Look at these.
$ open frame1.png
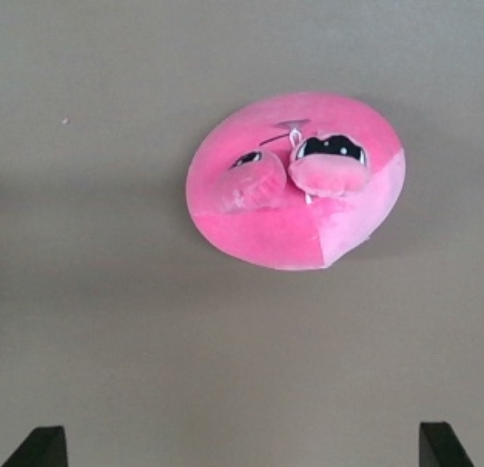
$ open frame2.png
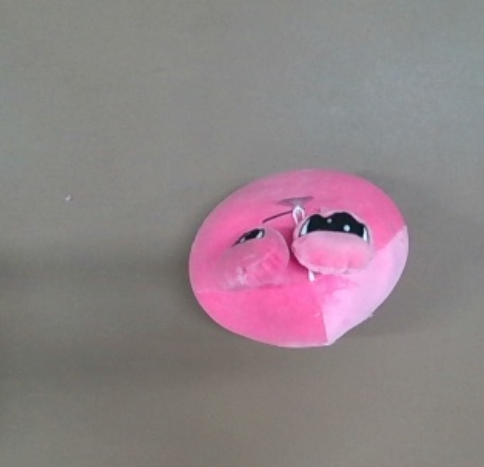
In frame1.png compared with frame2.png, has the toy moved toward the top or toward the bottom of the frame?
toward the top

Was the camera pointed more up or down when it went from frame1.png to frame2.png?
up

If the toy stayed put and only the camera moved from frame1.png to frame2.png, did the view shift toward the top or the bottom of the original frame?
the top

